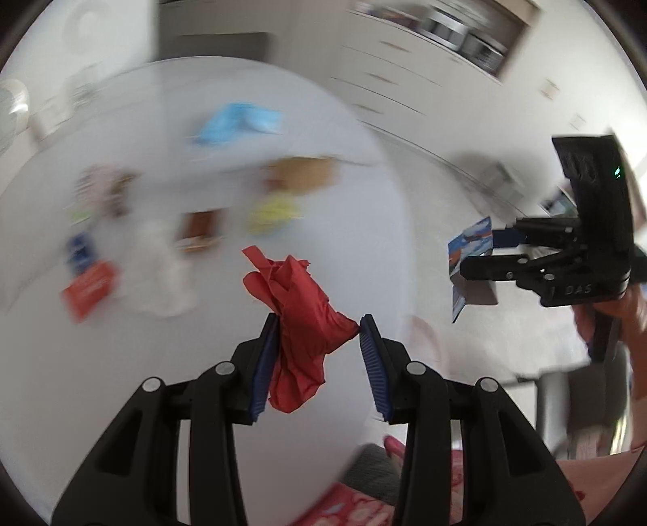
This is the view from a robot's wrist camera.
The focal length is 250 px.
Looking through the camera, the spot at 225,288 is about 242 mm away.
Between the spot at 458,223 and the spot at 227,283, the one that lies farther from the camera is the spot at 458,223.
The distance from the camera to the spot at 431,73 is 1266 mm.
Comparing the spot at 193,323 and the spot at 249,97, the smaller distance from the camera belongs to the spot at 193,323.
The estimated depth of the spot at 151,310 from the camera is 210 mm.
Taking depth into account, the spot at 431,73 and the spot at 193,323 are 1999 mm apart.
